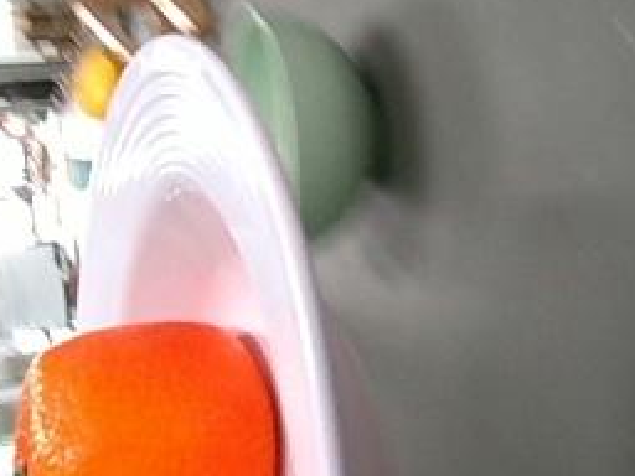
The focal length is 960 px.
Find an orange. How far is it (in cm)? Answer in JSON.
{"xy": [145, 430], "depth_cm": 20.2}
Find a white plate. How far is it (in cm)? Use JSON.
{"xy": [194, 231], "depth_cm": 23.7}
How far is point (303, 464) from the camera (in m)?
0.144
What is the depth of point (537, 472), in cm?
37.0
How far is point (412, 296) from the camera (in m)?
0.469
